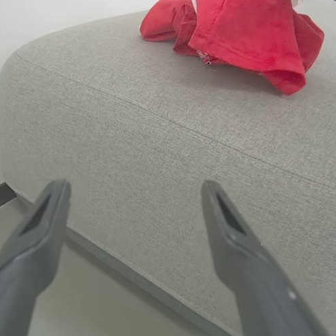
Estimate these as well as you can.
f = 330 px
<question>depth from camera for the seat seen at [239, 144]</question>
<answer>roughly 34.2 cm</answer>
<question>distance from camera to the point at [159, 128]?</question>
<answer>roughly 36.3 cm</answer>
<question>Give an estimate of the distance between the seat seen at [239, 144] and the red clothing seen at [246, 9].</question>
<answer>roughly 13.5 cm</answer>
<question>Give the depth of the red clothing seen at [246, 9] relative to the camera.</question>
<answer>roughly 34.2 cm</answer>
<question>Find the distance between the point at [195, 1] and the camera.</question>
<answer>roughly 36.8 cm</answer>
